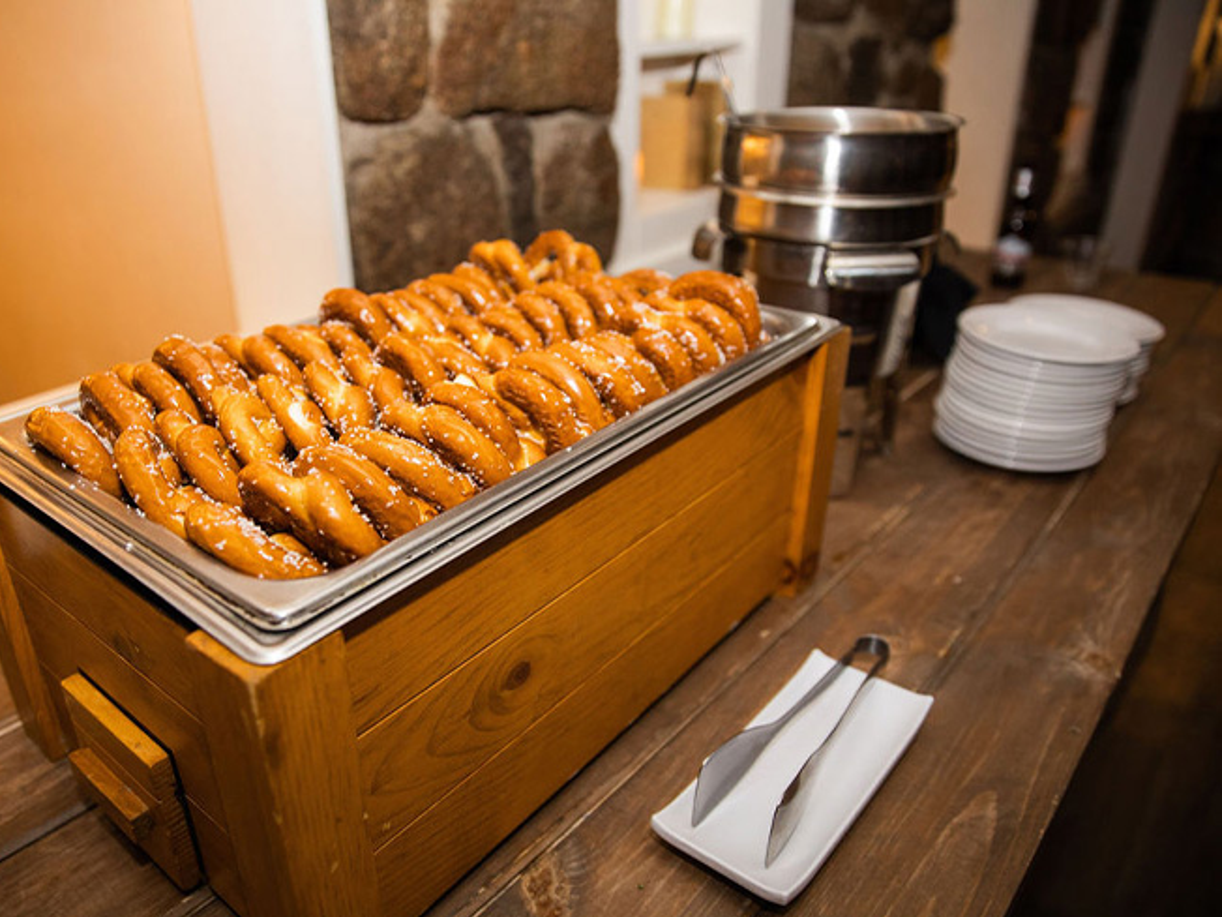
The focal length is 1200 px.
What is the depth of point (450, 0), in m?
1.18
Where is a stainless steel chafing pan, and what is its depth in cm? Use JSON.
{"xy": [383, 571], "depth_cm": 61.2}
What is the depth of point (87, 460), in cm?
71.8
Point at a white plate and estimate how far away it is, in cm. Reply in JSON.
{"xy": [780, 766], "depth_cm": 78.8}
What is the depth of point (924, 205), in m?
1.07
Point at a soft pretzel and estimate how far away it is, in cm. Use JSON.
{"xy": [368, 488], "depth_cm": 64.0}
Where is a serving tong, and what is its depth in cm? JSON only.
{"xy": [761, 739], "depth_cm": 78.2}
